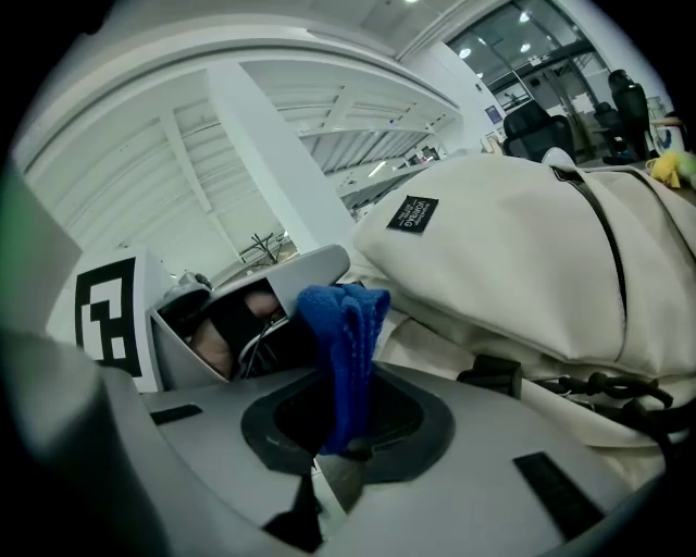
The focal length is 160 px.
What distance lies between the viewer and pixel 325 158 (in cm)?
112.6

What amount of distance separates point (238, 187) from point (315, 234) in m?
2.509

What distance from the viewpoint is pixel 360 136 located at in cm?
103.9

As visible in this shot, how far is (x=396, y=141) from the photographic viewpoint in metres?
1.441

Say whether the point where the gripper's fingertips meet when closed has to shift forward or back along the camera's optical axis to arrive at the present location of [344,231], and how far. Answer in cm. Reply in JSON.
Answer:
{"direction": "forward", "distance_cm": 56.9}

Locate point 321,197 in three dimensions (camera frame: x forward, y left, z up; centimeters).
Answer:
(63.5, 13.2, 34.2)

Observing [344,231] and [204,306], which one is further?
[344,231]

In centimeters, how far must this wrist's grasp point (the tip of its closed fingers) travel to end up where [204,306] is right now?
8.8

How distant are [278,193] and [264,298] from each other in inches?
26.13

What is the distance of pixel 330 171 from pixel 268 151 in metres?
1.035

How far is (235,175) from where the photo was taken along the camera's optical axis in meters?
1.776

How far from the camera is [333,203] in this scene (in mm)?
662

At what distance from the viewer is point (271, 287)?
8.2cm

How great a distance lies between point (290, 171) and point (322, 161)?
0.777 metres

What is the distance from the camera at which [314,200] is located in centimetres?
61.9

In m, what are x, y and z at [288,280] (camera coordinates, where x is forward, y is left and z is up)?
(0.089, 0.036, -0.001)

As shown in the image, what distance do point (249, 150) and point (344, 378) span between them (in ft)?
2.963

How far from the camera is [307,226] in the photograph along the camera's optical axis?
1.949 feet

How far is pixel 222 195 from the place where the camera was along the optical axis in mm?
1915

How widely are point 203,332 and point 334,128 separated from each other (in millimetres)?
1222

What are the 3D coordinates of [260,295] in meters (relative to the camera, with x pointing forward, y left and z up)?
(0.080, 0.049, -0.009)
